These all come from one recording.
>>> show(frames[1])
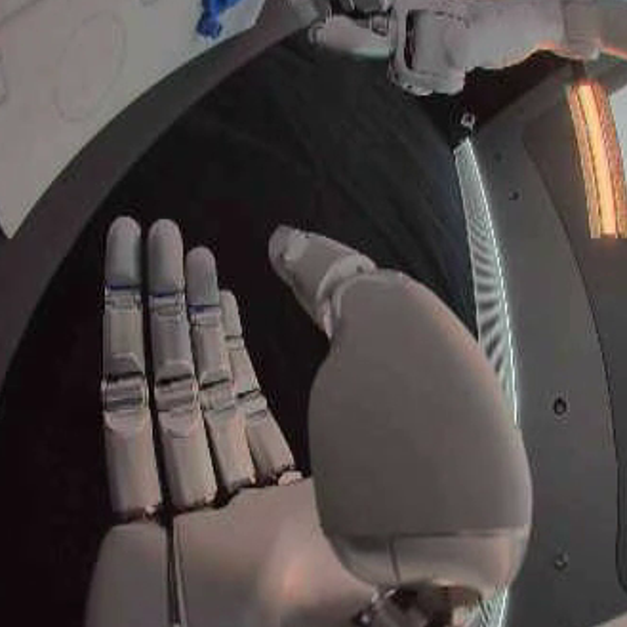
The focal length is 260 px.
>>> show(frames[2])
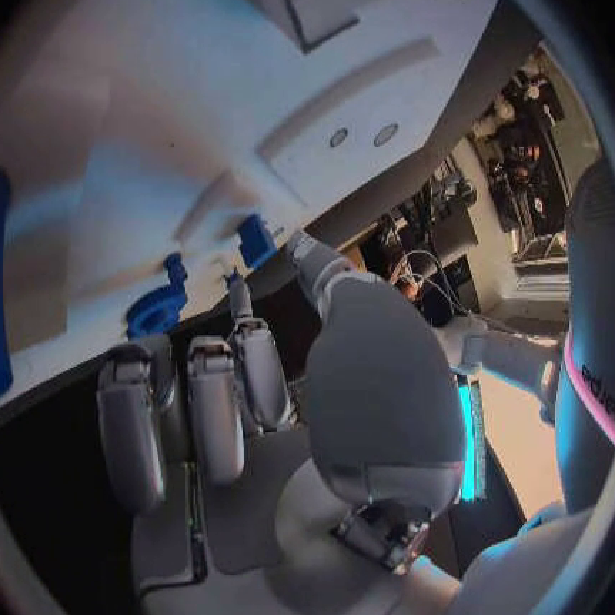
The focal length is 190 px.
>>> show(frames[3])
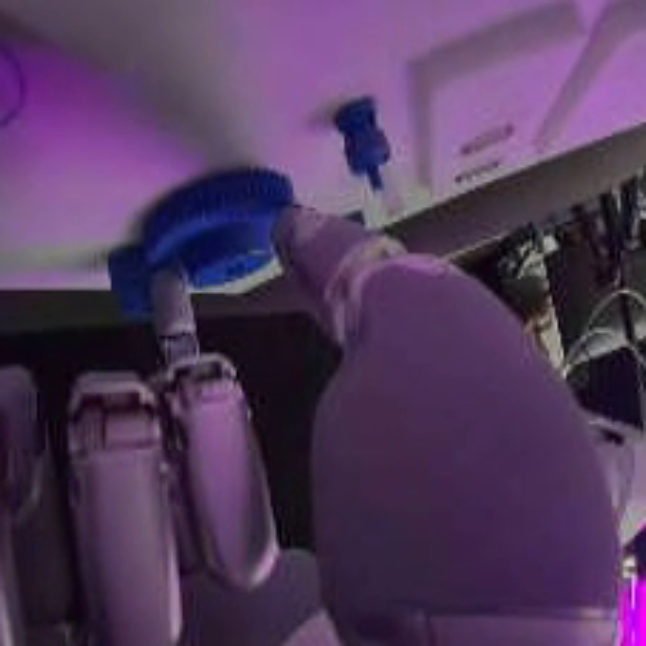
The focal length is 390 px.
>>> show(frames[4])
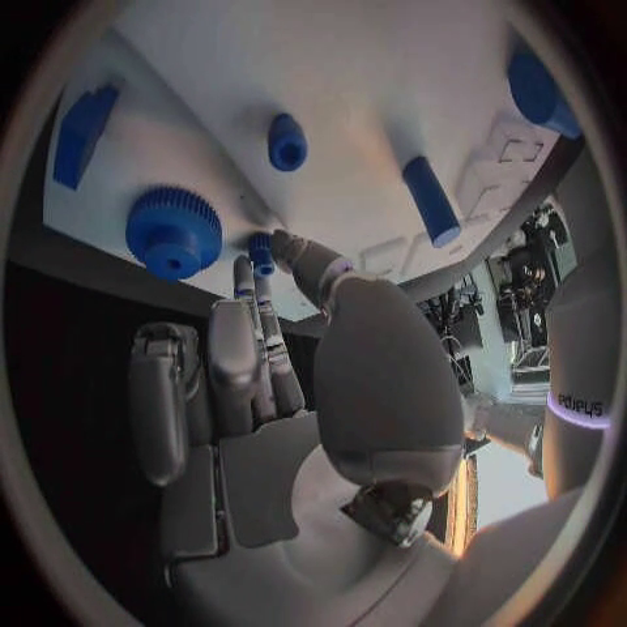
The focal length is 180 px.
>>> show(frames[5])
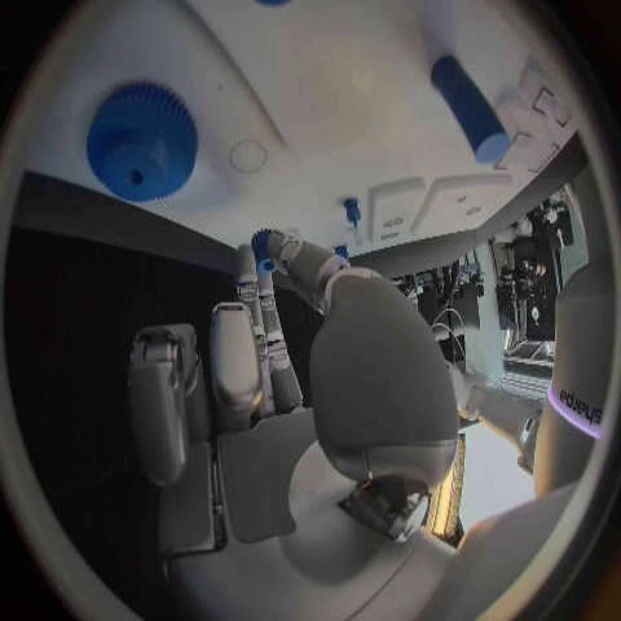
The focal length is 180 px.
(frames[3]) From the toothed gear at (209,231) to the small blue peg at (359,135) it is 0.2 feet.
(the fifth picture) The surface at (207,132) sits 0.2 feet from the camera.
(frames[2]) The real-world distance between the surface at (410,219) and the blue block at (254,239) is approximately 2.2 feet.
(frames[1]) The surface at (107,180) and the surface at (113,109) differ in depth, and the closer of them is the surface at (113,109).
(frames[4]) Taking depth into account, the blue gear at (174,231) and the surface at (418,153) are 0.4 feet apart.
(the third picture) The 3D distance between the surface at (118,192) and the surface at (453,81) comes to 0.3 feet.
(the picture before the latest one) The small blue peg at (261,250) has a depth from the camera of 0.4 feet.
